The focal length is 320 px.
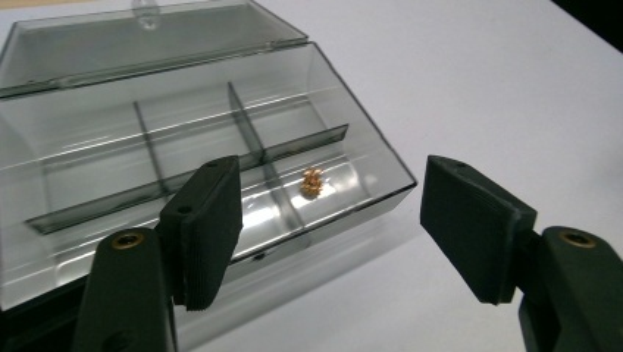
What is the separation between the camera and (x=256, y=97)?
23.6cm

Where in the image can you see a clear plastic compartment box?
(221,147)

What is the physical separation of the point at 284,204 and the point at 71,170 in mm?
126

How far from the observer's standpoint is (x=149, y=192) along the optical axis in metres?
0.17

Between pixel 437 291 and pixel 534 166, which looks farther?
pixel 534 166

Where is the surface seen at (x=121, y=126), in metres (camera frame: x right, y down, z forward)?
(-0.123, -0.032, 0.204)

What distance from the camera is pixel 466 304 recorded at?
185 mm

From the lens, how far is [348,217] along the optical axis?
158 mm

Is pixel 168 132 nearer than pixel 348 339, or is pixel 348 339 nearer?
pixel 348 339

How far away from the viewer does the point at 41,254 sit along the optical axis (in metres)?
0.16

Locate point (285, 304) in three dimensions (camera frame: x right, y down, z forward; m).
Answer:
(-0.014, 0.068, 0.168)

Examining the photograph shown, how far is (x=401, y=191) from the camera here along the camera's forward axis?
0.16m

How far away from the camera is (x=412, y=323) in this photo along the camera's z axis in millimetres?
174

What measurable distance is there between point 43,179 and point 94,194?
0.03m

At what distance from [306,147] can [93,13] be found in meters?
0.20

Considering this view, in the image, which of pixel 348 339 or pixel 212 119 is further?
pixel 212 119

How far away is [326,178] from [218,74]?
10.2cm

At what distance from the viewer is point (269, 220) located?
18.9cm
